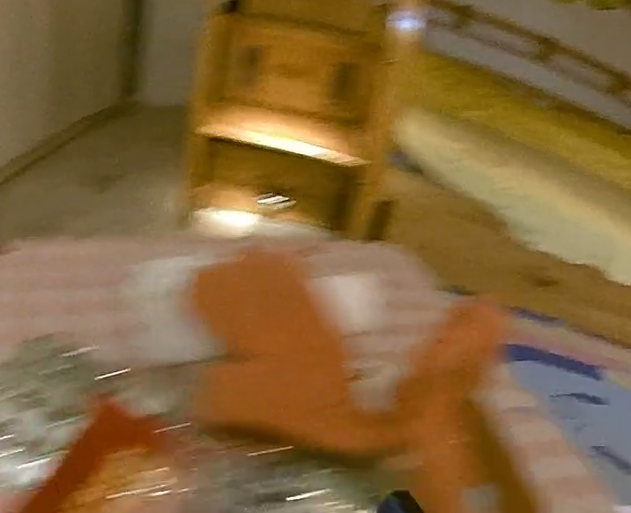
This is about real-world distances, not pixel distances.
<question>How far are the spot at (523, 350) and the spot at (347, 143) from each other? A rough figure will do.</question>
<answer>~69 cm</answer>
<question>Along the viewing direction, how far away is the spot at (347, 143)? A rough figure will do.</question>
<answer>~145 cm</answer>
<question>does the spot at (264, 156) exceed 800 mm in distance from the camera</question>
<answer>yes</answer>
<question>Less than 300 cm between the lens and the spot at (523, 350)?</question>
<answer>yes</answer>
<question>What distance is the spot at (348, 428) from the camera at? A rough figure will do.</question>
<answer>~20 cm</answer>
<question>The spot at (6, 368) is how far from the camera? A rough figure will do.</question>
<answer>~23 cm</answer>
